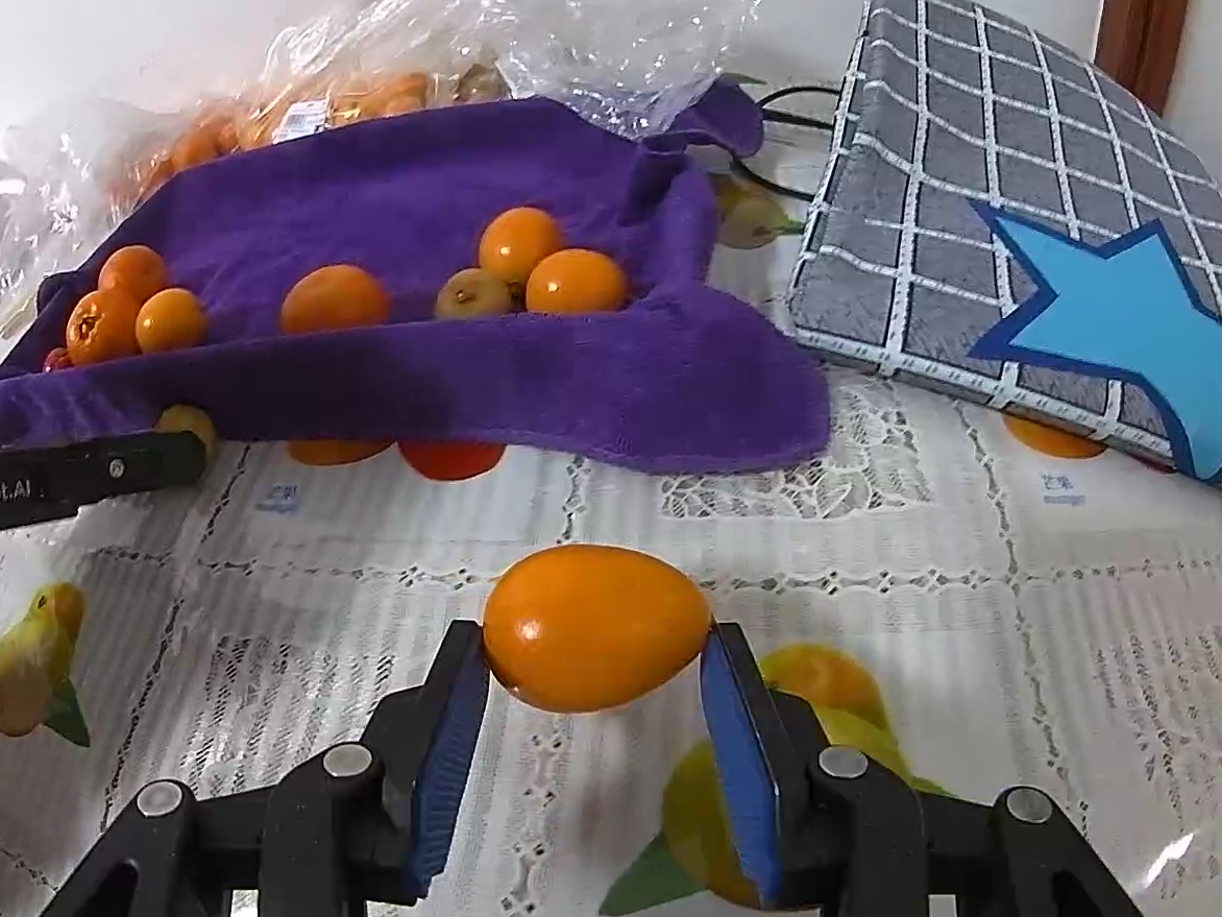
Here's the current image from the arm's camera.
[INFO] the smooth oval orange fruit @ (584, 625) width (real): 4 centimetres
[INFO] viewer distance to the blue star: 18 centimetres
